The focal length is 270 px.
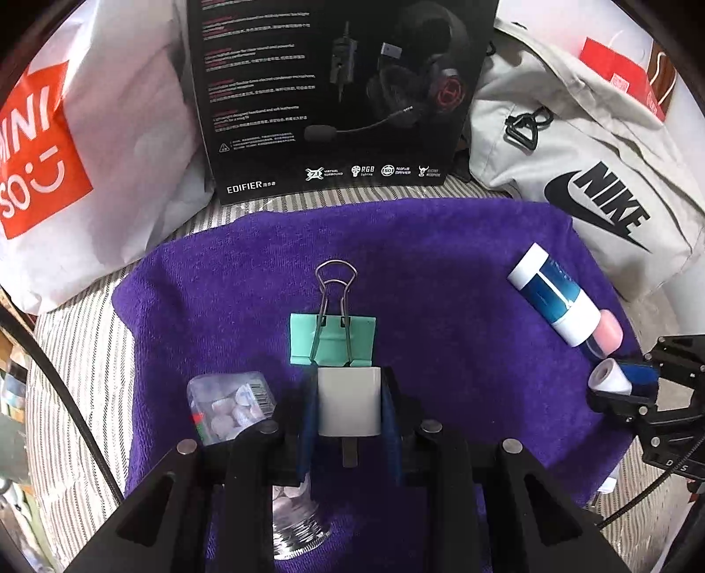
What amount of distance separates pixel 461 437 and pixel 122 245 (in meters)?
0.214

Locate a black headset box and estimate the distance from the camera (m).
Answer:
[335, 97], 0.145 m

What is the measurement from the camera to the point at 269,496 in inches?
2.14

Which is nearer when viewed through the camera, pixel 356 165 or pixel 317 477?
pixel 317 477

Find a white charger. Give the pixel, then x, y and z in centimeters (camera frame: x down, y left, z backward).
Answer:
(349,402), at (3.6, 0.0, -9.7)

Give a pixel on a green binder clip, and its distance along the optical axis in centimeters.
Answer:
(334, 338), 12.9 centimeters

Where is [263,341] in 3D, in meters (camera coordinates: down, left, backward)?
(0.019, 0.045, -0.138)

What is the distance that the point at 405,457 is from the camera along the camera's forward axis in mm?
66

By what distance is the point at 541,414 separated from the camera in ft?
0.418

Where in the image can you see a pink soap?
(607, 337)

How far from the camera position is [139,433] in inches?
3.19

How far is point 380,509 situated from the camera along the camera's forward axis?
101 mm

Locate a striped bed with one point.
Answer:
[75, 348]

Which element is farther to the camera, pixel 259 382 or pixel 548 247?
pixel 548 247

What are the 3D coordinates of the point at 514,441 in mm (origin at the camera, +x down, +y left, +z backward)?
(41, -50, -63)

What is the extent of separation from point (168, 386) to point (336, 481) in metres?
0.090

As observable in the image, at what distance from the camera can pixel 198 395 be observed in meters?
0.088

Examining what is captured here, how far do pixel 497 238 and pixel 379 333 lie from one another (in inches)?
5.09

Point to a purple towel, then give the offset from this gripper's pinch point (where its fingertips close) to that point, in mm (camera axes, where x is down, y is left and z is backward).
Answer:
(441, 273), offset (-56, -61, -41)

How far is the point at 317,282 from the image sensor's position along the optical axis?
15.8 centimetres

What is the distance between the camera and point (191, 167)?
15.9cm

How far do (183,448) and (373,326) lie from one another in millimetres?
97

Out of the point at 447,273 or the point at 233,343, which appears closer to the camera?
the point at 233,343
